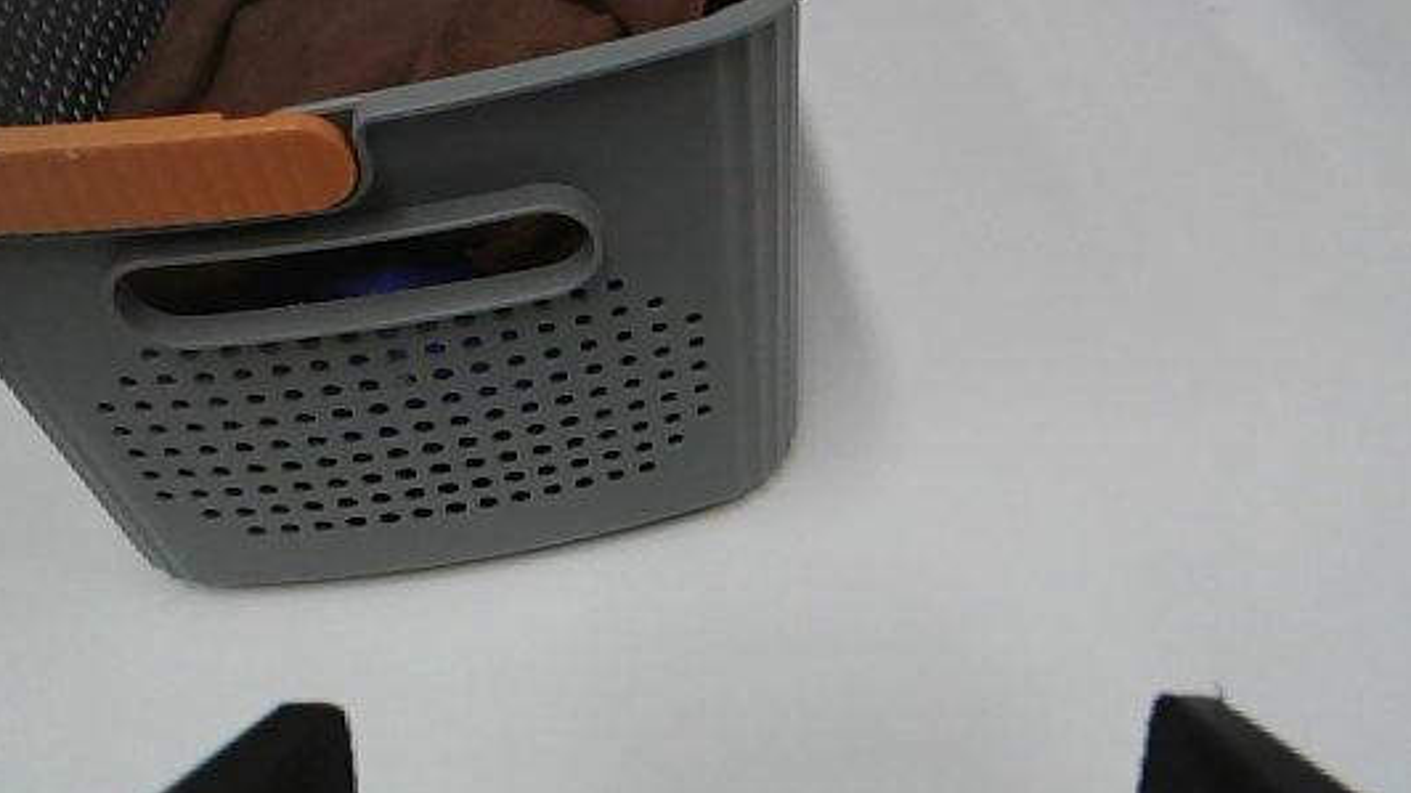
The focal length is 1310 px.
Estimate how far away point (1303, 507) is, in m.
0.441
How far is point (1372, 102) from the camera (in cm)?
58.2
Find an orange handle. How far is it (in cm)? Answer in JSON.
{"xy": [125, 168], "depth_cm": 28.9}
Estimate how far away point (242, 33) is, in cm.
45.7
